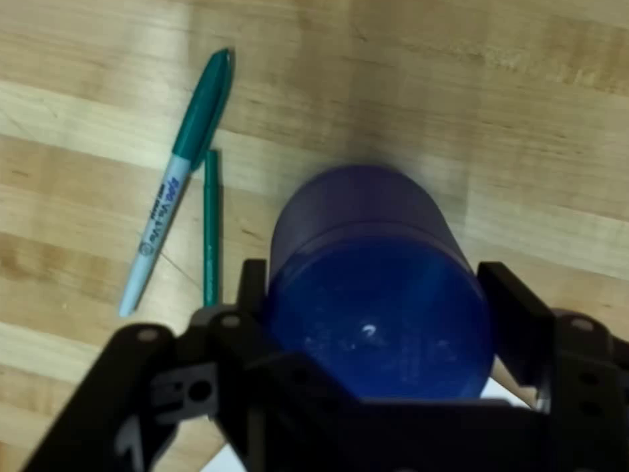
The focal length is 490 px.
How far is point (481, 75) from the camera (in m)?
0.215
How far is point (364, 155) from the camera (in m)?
0.229
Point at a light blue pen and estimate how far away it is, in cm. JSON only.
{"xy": [205, 107], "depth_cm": 22.2}
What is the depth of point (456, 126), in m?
0.221
